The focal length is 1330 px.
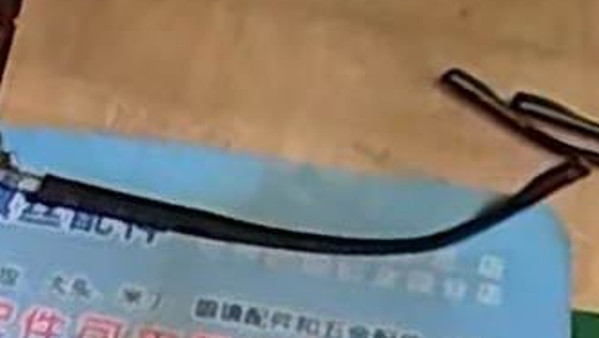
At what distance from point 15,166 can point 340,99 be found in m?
0.093

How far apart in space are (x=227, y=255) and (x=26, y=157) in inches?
2.24

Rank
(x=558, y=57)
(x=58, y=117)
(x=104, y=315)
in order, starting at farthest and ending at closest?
(x=558, y=57) → (x=58, y=117) → (x=104, y=315)

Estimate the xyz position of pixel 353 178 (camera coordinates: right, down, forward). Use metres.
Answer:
(0.014, 0.003, 0.343)

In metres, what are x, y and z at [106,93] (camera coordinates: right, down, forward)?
(-0.053, -0.021, 0.363)

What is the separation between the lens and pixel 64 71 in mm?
365

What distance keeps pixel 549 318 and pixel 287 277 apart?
0.065 meters

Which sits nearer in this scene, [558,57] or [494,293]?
[494,293]

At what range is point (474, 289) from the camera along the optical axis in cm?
33.2

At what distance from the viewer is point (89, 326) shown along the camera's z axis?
313 millimetres

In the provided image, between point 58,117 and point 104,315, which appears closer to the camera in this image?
point 104,315

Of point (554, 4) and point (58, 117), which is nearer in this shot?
point (58, 117)

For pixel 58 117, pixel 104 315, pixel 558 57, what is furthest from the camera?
pixel 558 57

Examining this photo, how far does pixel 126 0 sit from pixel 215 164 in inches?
2.91

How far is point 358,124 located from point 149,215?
0.068 metres

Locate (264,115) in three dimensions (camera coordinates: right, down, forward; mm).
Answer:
(-10, -15, 362)

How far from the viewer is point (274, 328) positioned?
12.58 inches

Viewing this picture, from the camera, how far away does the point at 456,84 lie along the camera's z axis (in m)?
0.378

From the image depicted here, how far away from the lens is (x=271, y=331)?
12.55 inches

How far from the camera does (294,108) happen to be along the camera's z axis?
365mm

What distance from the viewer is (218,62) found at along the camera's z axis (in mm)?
374

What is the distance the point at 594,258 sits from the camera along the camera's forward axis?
346mm

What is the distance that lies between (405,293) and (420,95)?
7.0cm
